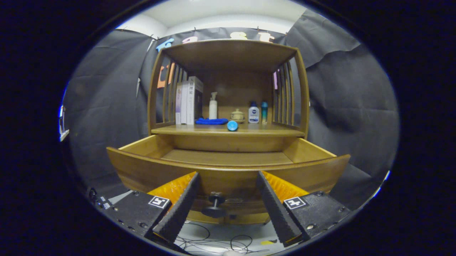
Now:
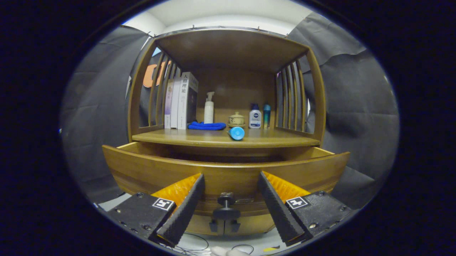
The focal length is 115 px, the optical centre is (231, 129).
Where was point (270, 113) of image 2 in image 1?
[267, 109]
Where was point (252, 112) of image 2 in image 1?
[251, 109]
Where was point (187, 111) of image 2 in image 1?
[195, 109]
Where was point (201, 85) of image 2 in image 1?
[206, 87]
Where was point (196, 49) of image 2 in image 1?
[199, 56]
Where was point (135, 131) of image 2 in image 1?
[153, 126]
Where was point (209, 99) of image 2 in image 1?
[213, 98]
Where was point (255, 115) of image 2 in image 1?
[254, 111]
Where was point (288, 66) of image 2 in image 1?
[281, 67]
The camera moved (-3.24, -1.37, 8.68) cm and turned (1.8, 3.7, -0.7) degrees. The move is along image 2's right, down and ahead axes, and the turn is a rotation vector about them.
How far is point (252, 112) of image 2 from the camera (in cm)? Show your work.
Match in image 1: (251, 109)
Lens distortion: small
With the camera's turn undone = (251, 109) rotated by (-1.8, -3.7, 0.7) degrees = (244, 113)
Parallax in x = 244 - 252 = -8 px, too small to triangulate
Estimated depth: about 54.9 cm
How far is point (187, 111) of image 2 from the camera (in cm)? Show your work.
Match in image 1: (195, 109)
Lens distortion: small
With the camera's turn undone = (195, 109) rotated by (-1.8, -3.7, 0.7) degrees = (187, 112)
Parallax in y = 112 - 111 = 1 px, too small to triangulate
Estimated depth: about 43.6 cm
